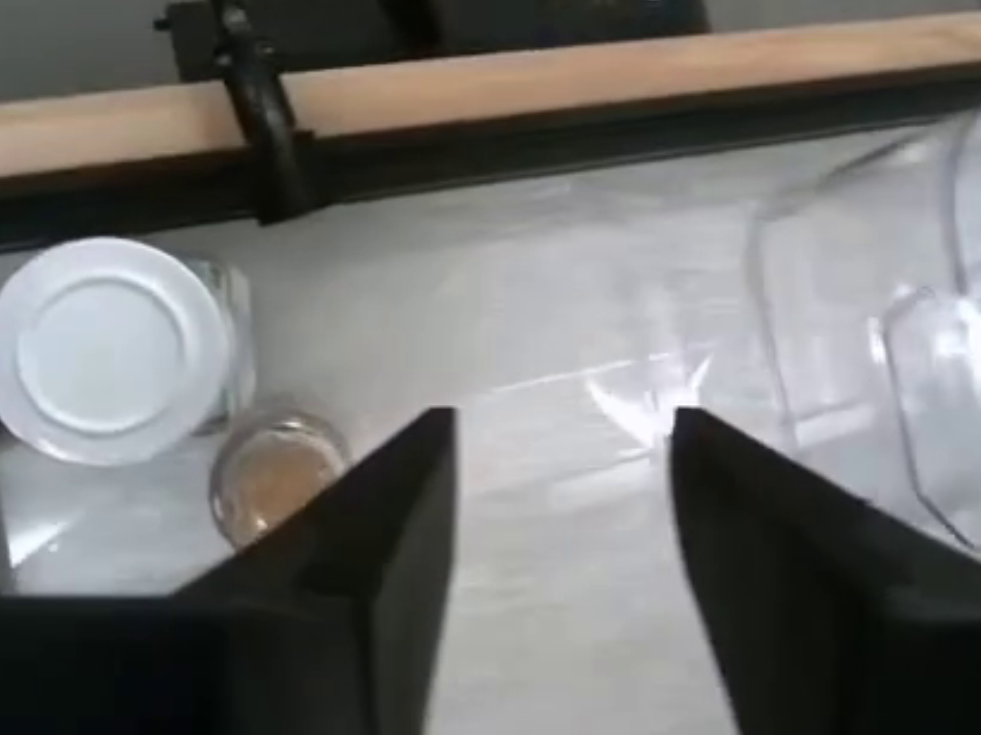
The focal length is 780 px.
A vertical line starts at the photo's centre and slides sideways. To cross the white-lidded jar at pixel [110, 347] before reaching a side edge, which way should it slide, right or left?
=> left
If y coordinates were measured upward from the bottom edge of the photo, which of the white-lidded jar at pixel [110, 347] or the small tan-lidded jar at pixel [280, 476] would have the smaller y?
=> the small tan-lidded jar
